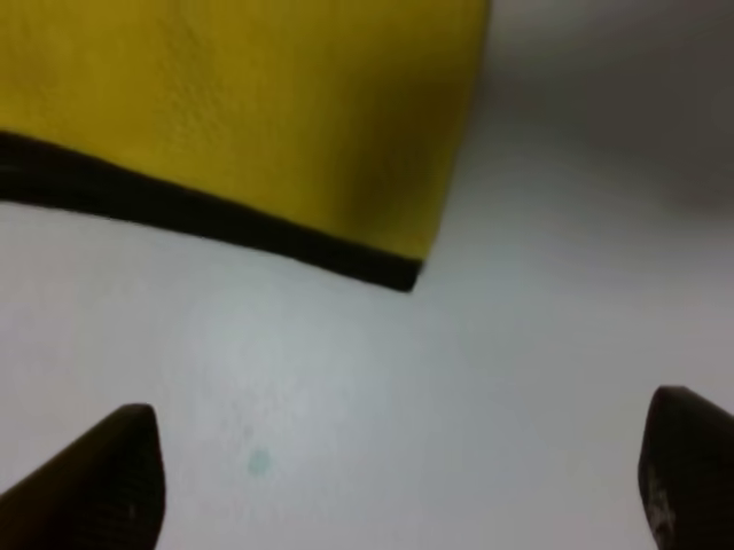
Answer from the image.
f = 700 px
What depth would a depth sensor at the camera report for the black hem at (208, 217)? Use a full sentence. Measured from the camera, the black hem at (208, 217) is 19.1 centimetres away.
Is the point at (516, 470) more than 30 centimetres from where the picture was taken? no
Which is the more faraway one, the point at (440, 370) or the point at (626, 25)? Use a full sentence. Comparing how far the point at (440, 370) and the point at (626, 25) are from the camera, the farther is the point at (440, 370).
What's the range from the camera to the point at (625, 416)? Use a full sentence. From the lens, the point at (625, 416) is about 19.8 centimetres away.
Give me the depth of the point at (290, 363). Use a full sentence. The point at (290, 363) appears at a camera distance of 20.7 centimetres.
